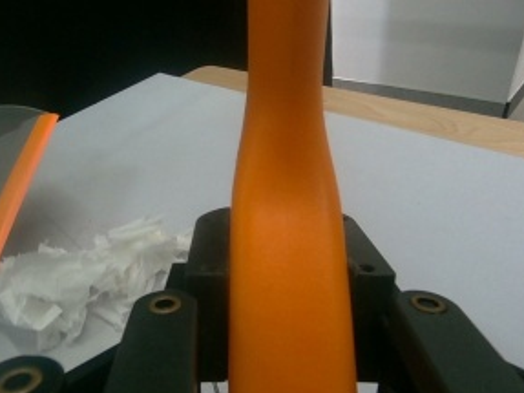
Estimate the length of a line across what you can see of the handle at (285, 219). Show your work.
Real size ≈ 2.3 cm
Opposite edges: (231, 221), (342, 218)
Size in pixels = √((342 - 231)² + (221 - 218)²) = 111 px
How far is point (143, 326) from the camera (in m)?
0.066
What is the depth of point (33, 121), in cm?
35.1
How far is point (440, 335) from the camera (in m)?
0.063
